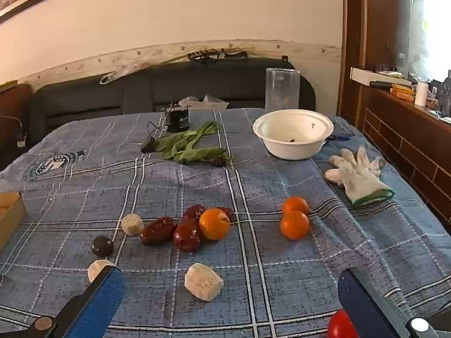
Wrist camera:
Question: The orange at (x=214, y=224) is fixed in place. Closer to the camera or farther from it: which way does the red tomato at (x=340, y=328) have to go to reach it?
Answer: Farther

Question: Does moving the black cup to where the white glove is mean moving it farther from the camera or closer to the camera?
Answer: Closer

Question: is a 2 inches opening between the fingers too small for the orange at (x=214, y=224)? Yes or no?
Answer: No

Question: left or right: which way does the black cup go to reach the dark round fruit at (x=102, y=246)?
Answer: Left

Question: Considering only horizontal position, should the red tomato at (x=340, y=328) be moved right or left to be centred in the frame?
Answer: Left

